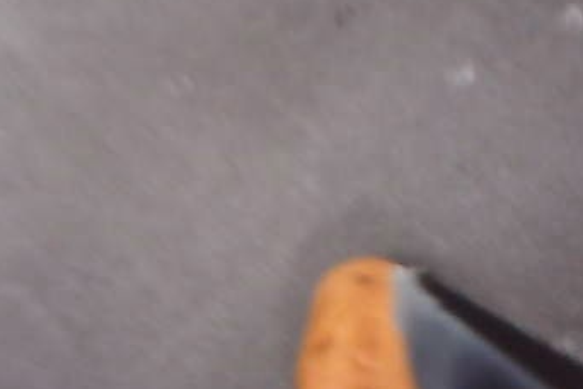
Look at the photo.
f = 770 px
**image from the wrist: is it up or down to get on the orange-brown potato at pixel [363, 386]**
Down

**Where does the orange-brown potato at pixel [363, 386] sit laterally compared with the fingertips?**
Right: 60 millimeters

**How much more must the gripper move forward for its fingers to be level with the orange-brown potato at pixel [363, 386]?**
111 millimeters

